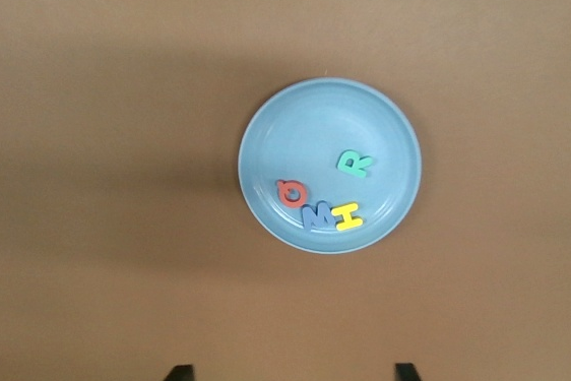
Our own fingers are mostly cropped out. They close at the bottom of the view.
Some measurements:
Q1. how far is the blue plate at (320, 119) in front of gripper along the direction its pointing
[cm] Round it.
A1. About 28 cm.

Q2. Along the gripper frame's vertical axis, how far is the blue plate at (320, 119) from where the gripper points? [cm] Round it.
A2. Shift 15 cm up.

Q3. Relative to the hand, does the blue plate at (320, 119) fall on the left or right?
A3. My answer: right.

